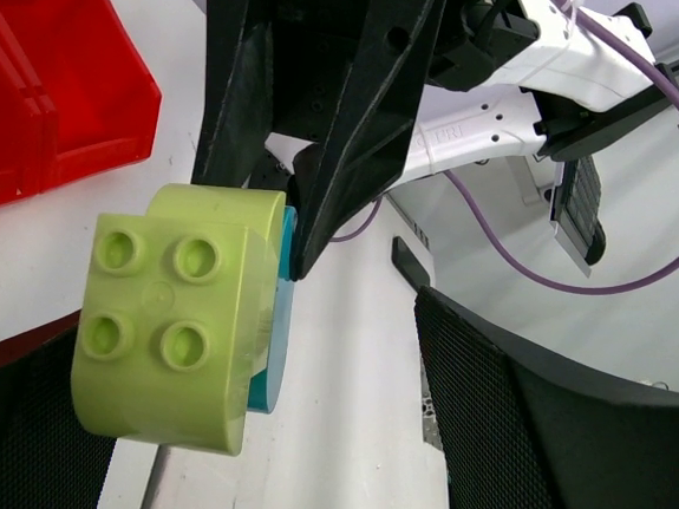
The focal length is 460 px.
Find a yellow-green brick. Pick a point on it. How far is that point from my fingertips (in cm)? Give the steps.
Where the fingertips would meet: at (281, 293), depth ≈ 14.9 cm
Yellow-green brick: at (177, 330), depth ≈ 7.7 cm
Forward = object depth − fingertip depth = 7.7 − 14.9 = -7.2 cm
Right of the fingertips ≈ -1.4 cm
Down from the fingertips ≈ -0.2 cm
Total distance = √(forward² + right² + down²) = √((-7.2)² + (-1.4)² + (-0.2)²) = 7.3 cm
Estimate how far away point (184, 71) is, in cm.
57.1
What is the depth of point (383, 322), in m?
0.80
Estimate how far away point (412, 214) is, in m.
1.10
